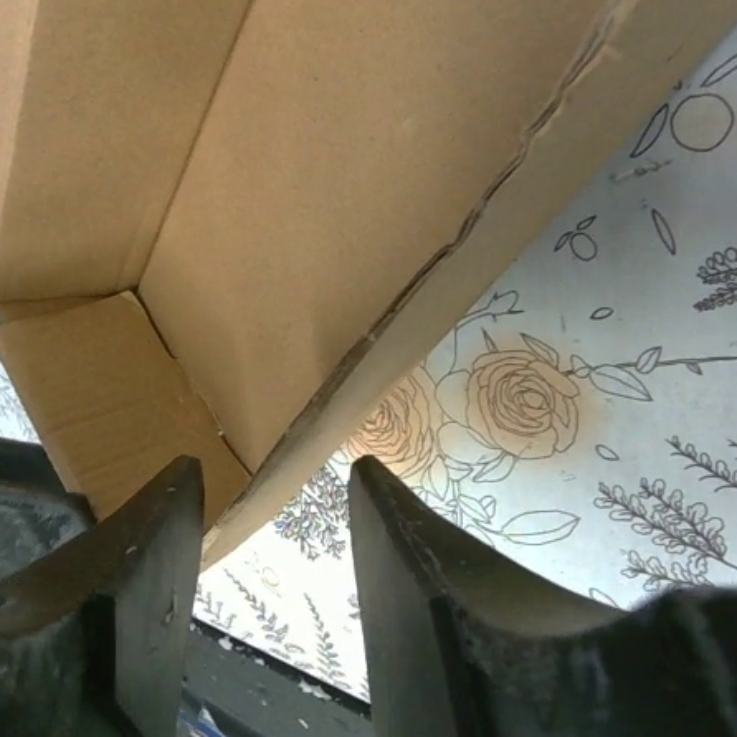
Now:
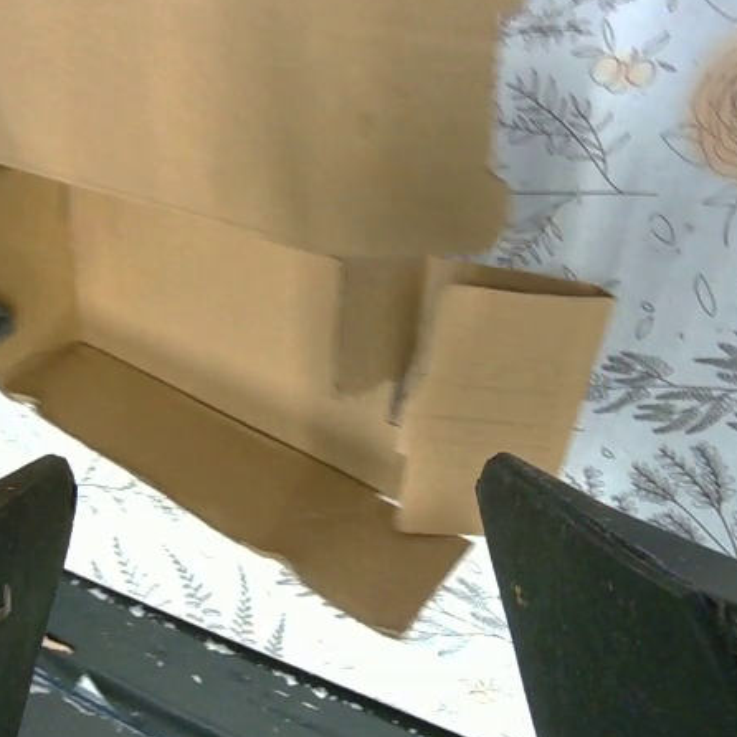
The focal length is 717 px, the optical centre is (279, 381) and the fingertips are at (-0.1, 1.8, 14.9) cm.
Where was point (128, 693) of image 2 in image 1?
[249, 731]
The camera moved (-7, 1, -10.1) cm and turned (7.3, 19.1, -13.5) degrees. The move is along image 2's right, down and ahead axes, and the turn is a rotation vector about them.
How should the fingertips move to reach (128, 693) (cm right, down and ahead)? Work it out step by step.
Same point in image 1: (249, 731)
Lens distortion: small
Corrected for the turn = (249, 731) rotated by (-7.3, -19.1, 13.5) degrees = (-126, 844)
Disparity in x = -126 - 128 = -254 px
Pixels from centre = -126 - 279 = -405 px
Depth = (focal length * move right - pixels from centre * move ahead) / disparity = (717 * (-7) - (-405) * (-10.1)) / (-254) = (-5019 - 4090.5) / (-254) = -9109.5 / (-254) = 35.9 cm
Right of the camera = (x - centre x) * depth / focal length = (128 - 279) * 35.9 / 717 = -7.6 cm
Down from the camera = (y - centre y) * depth / focal length = (693 - 381) * 35.9 / 717 = 15.6 cm
Offset = (right, down, depth) - fingertips = (-7.6, 15.6, 35.9) - (-0.1, 1.8, 14.9) = (-7.5, 13.8, 21.0) cm
Would the fingertips close on that exact spot? no
